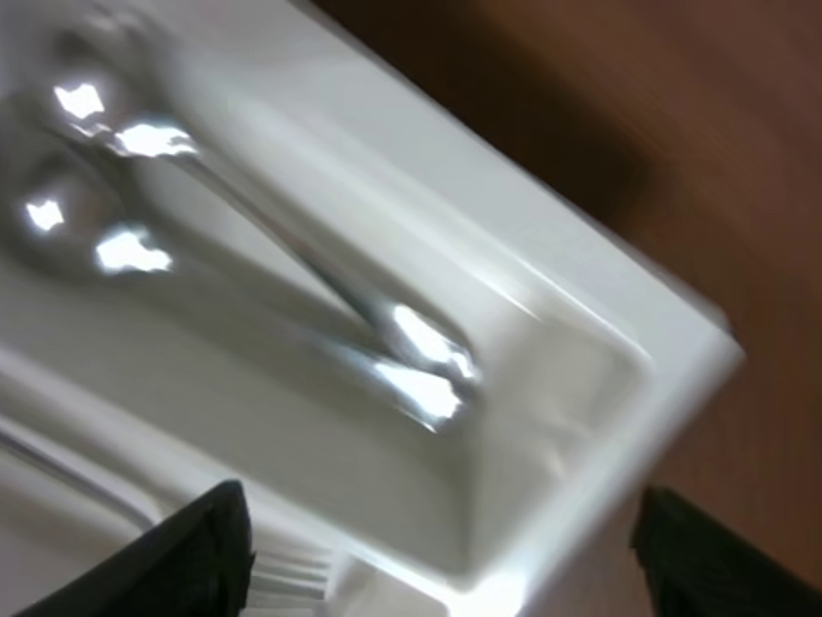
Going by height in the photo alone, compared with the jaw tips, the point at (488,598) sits lower.
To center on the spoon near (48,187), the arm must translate left.
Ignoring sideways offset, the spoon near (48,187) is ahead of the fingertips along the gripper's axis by 11 cm.
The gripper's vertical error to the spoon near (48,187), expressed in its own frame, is 3 cm up.
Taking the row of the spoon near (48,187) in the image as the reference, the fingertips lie below it.
